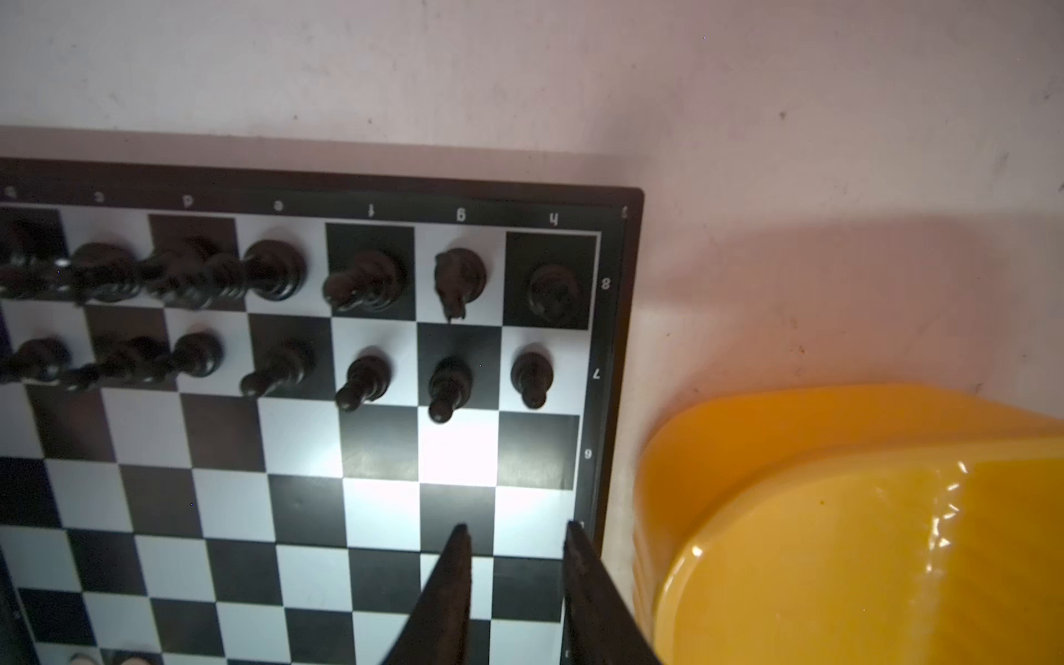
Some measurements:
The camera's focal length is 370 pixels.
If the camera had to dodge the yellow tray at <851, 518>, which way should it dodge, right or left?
left

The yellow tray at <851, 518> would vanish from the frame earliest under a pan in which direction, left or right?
left

